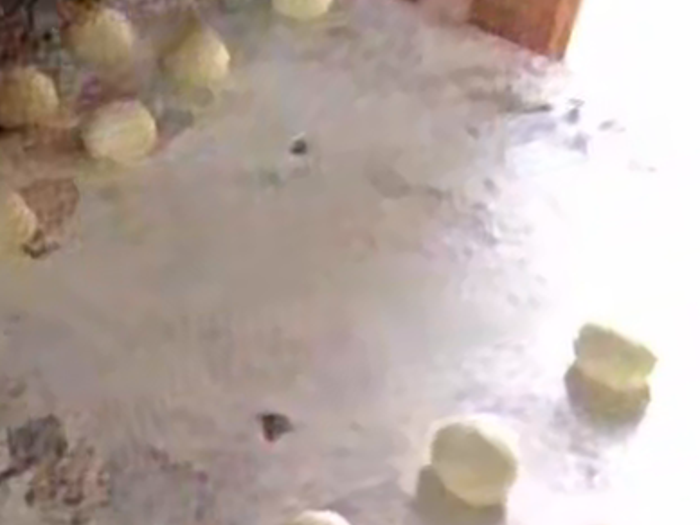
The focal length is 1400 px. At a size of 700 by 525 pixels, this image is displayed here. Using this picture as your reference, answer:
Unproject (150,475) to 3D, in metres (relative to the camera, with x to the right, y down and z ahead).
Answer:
(-0.075, 0.081, 0.522)

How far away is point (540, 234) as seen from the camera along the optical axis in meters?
0.662

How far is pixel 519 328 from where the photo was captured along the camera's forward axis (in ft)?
2.022

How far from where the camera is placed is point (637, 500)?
54.9cm

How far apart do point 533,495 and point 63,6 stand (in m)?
0.374

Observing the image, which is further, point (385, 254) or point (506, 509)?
point (385, 254)

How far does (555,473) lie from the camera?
547 millimetres

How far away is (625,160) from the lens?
71.3cm

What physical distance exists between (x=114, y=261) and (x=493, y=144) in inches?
7.98

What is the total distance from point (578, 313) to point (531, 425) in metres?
0.082

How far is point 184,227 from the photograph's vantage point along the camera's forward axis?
24.79 inches

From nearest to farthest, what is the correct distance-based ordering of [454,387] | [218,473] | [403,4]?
[218,473], [454,387], [403,4]

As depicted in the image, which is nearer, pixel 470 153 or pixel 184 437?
pixel 184 437

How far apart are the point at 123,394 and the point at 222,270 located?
0.289 feet

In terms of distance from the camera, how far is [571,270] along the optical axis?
0.648 metres

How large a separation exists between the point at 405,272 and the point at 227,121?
12.5cm

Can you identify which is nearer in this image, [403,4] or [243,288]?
[243,288]

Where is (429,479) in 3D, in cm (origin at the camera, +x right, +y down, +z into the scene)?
(2.9, 8.2, 53.9)

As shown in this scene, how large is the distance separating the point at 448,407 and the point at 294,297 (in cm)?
8.4

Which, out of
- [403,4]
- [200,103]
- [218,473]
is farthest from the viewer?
[403,4]

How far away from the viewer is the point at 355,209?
0.654 meters

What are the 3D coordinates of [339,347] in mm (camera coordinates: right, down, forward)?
(-5, 36, 590)

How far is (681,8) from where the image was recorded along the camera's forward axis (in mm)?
850
